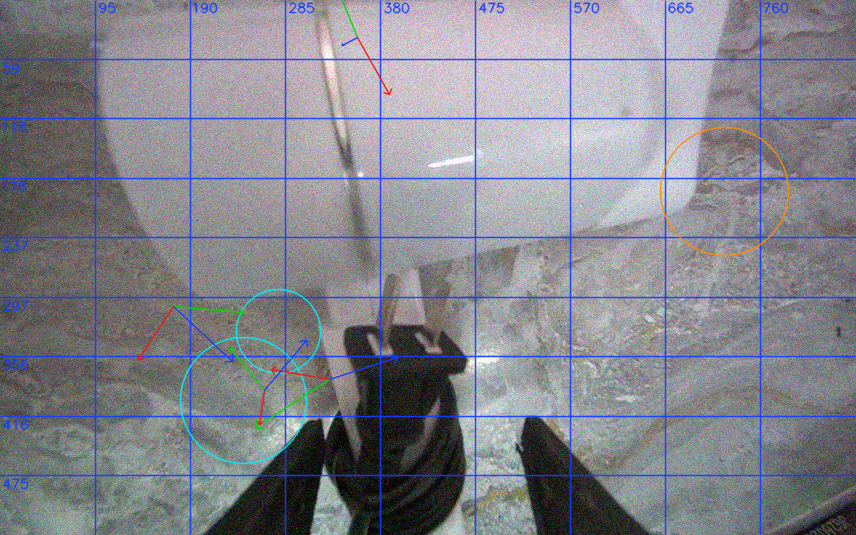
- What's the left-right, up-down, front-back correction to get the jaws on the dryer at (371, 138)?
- Left: 1 cm; up: 8 cm; forward: 0 cm
